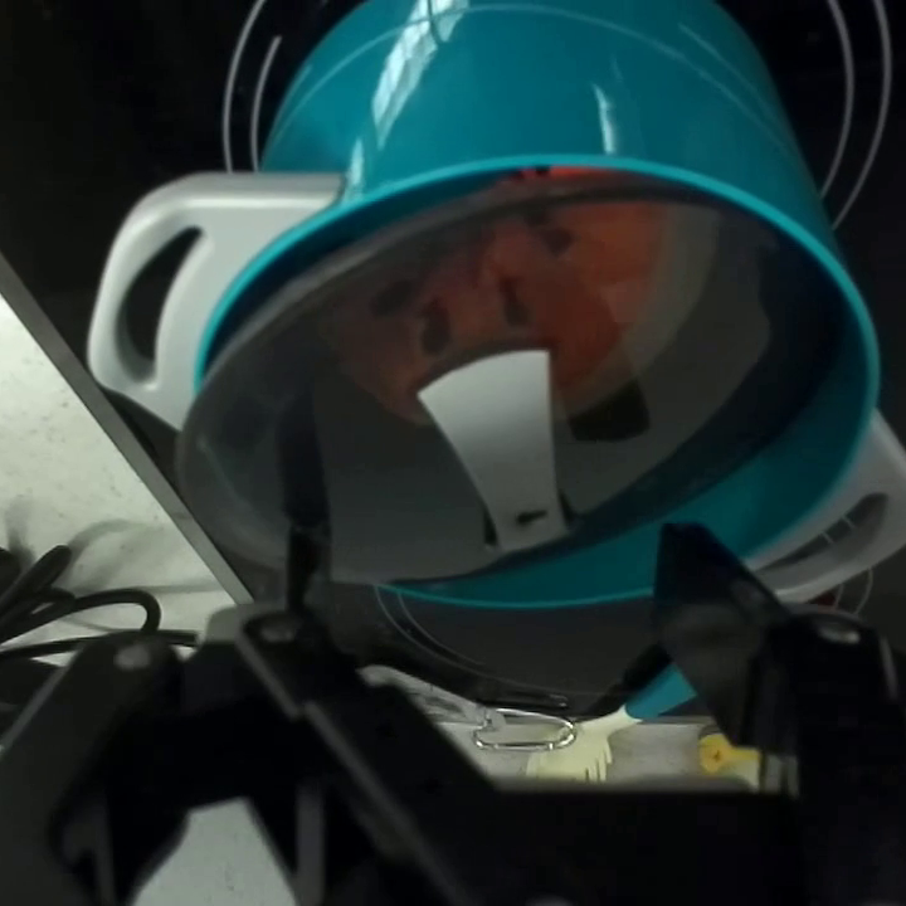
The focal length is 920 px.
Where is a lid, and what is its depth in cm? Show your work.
Location: (519, 373)
Edges: (192, 509), (807, 253)
Size in the image = sqrt((807 - 192)^2 + (509 - 253)^2) = 666 px
Real size: about 10.6 cm
Distance from the camera = focal length * real size / size in the image = 920 * 10.6 / 666 = 14.6 cm
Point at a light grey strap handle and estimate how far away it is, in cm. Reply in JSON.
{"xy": [239, 209], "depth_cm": 12.6}
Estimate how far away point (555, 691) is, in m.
0.43
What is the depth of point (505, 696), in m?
0.44
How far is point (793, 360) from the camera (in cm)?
14.6
